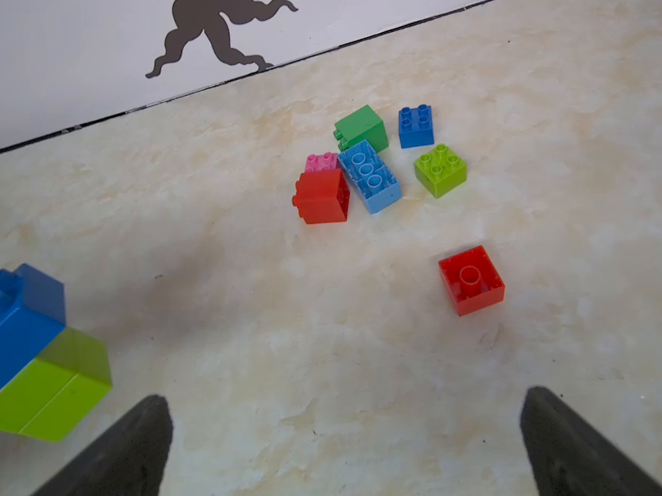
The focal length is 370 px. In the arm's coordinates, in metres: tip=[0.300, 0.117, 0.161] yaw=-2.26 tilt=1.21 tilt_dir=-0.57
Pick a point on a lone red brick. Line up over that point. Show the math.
Lone red brick: pixel (471, 280)
Going straight down, the gripper lands at: (426, 489)
Offset right in the picture ≈ 0.047 m
Offset up in the picture ≈ 0.103 m
Picture right, in the arm's axes = (cos(yaw), sin(yaw)) = (cos(-2.26), sin(-2.26)) = (-0.636, -0.772)
Picture up, in the arm's axes = (-sin(yaw), cos(yaw)) = (0.772, -0.636)
Move = offset right · picture right + offset up · picture up = 0.047 · (-0.636, -0.772) + 0.103 · (0.772, -0.636) = (0.050, -0.102) m
Goal = tip + move = (0.300, 0.117) + (0.050, -0.102) = (0.350, 0.015) m
Distance to move = √(0.050² + (-0.102)²) = 0.114 m
Lined up before moving (within 0.02 m)? 0.114 ≥ 0.02, so no
